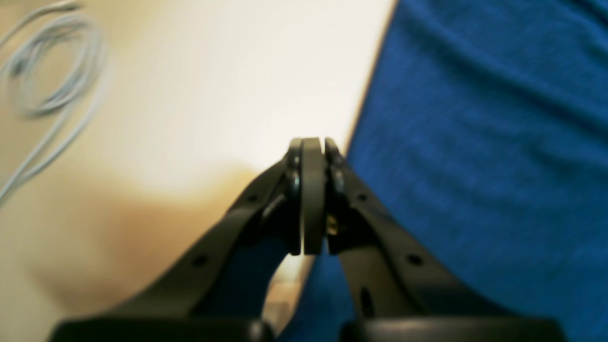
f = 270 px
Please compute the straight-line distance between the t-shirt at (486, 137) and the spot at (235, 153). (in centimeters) Best guess: 16.4 cm.
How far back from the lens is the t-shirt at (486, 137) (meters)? Maybe 0.163 m.
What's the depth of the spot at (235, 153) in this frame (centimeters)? Roughly 19.8 cm.
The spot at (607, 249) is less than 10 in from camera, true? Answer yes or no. Yes.
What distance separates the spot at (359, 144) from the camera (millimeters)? I'd say 178 mm.
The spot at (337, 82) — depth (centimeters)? It's roughly 19.3 cm from the lens.
